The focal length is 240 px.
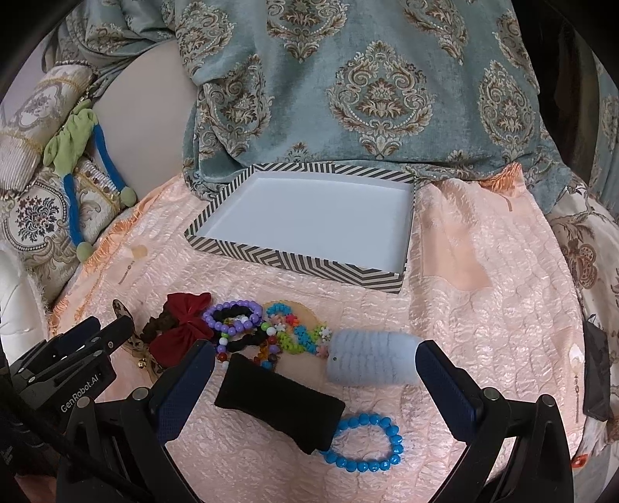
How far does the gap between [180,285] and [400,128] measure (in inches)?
18.99

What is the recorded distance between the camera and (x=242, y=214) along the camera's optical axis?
15.94 inches

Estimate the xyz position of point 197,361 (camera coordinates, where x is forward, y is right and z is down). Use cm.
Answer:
(8.9, -4.9, 3.7)

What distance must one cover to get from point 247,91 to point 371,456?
0.65 m

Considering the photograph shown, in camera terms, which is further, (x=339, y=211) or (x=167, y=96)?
(x=167, y=96)

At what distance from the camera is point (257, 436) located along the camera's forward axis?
0.17 meters

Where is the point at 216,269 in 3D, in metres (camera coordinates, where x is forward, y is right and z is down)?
(0.324, -0.136, -0.007)

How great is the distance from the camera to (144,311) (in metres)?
0.28

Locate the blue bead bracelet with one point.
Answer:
[364, 443]

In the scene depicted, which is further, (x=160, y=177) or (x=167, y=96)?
(x=160, y=177)

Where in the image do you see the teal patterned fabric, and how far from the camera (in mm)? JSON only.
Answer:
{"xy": [379, 89], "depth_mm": 349}

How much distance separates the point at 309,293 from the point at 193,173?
443 mm

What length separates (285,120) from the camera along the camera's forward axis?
0.42 meters

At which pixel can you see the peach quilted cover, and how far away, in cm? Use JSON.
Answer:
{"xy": [484, 310], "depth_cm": 21.3}

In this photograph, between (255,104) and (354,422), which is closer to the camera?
(354,422)

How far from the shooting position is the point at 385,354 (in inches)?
6.93

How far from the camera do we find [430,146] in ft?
1.25

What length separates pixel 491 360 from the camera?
0.18m

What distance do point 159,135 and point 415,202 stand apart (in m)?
0.70

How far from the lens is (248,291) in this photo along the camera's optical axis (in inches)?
11.50
